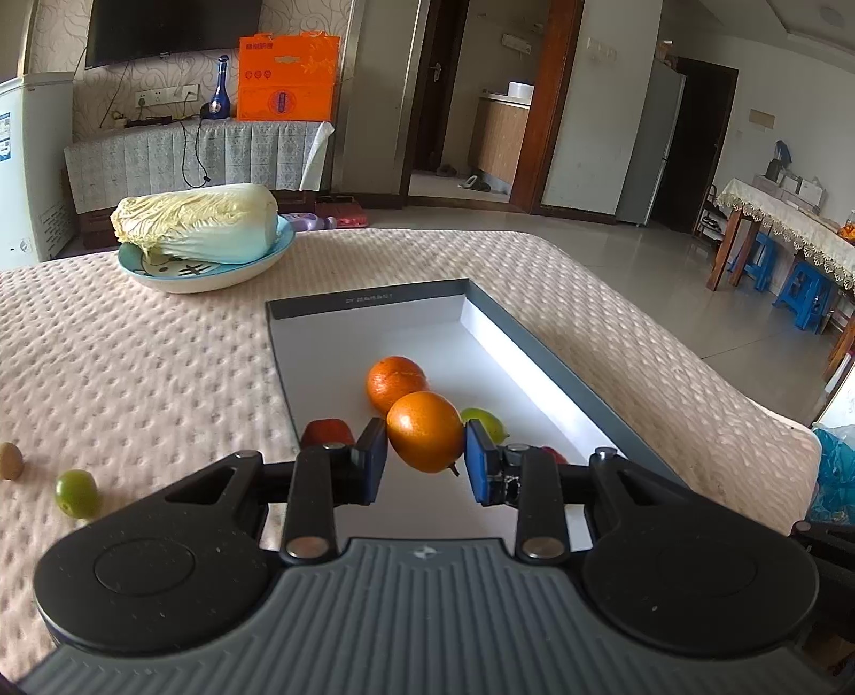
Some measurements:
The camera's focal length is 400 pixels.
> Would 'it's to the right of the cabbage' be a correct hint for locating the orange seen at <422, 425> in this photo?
Yes
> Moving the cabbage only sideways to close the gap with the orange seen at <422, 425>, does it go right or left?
Right
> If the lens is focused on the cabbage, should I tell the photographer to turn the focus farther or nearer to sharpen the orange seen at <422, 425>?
Nearer
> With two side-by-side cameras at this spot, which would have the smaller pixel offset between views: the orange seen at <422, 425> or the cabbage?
The cabbage
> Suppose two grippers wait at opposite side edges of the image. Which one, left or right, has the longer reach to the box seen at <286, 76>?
Right
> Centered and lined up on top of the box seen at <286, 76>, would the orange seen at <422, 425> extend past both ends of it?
No
